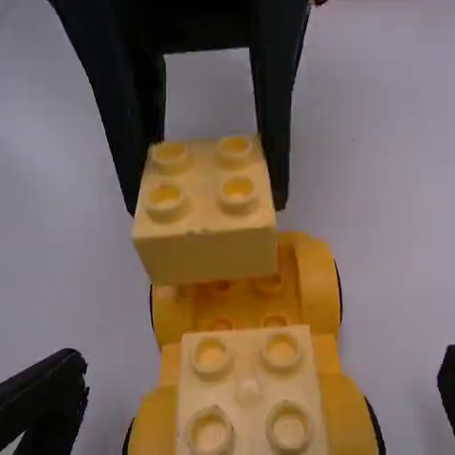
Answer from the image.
Question: hand lined up w/ the block at 205,217 to within 0.02 metres?
A: No
B: Yes
Answer: A

Question: How far does the arm still need to advance before the fingertips are even with the block at 205,217, in meters? Roughly is fine.
Answer: 0.01 metres

